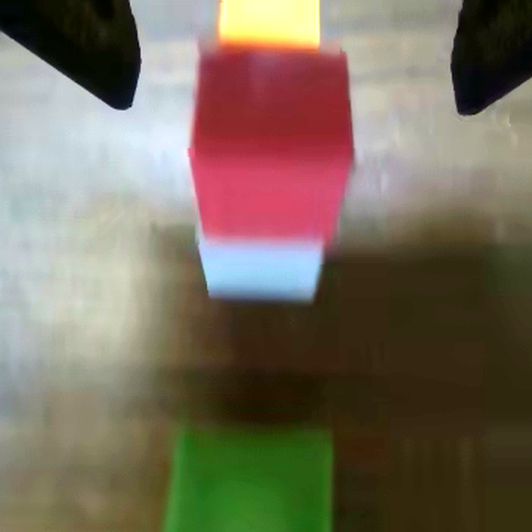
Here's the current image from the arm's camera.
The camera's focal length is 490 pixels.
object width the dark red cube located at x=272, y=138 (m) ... 0.024
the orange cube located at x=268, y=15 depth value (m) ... 0.122
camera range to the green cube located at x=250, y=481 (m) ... 0.080
